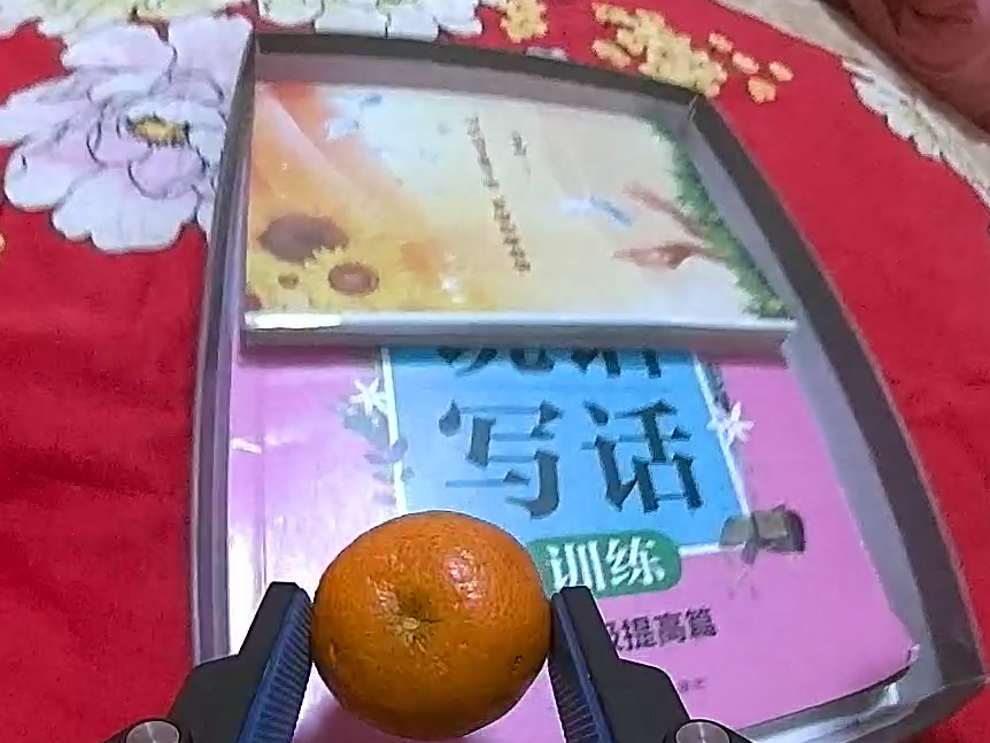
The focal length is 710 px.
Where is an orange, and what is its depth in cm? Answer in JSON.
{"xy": [434, 624], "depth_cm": 10.5}
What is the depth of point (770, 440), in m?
0.235
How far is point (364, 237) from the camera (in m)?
0.233
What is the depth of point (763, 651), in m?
0.189
